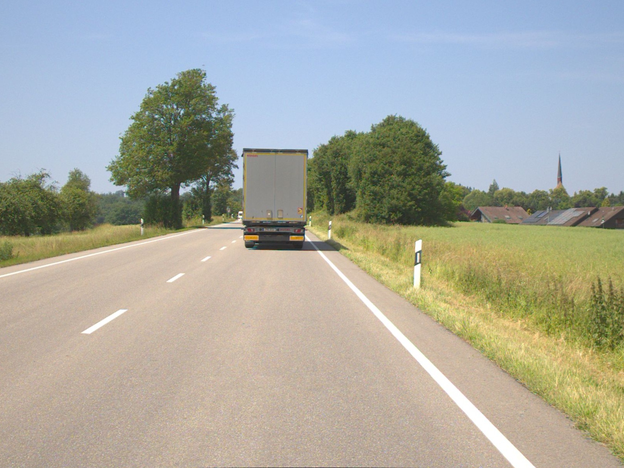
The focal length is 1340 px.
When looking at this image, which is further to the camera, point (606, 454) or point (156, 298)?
point (156, 298)

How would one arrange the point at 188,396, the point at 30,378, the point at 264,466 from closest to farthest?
1. the point at 264,466
2. the point at 188,396
3. the point at 30,378

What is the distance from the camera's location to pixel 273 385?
1173 centimetres

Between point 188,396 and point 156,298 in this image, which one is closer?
point 188,396

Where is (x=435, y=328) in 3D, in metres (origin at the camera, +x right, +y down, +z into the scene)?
(1.64, 1.24, 17.69)

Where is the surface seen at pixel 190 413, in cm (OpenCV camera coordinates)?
(-92, 135, 1016)

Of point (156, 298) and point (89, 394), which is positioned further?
point (156, 298)

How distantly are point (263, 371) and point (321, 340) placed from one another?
3.25 metres

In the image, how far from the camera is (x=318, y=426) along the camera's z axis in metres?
9.51

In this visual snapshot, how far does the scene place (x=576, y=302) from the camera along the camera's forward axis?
1930 cm

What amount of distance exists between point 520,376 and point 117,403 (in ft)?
13.0

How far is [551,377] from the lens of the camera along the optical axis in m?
12.1

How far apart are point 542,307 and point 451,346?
25.8 ft

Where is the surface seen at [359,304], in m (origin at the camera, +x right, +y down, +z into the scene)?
(0.78, 1.15, 21.99)

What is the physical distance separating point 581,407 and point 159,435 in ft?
10.8

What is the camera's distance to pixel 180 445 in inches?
346

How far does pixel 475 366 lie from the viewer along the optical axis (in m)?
13.3

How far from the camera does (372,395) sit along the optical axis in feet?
36.7

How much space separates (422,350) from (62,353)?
3.91 metres

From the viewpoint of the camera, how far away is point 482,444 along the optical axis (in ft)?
29.2

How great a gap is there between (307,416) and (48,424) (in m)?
1.91

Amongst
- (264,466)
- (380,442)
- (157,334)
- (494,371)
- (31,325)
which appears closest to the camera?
(264,466)

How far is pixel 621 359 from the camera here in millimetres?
16166
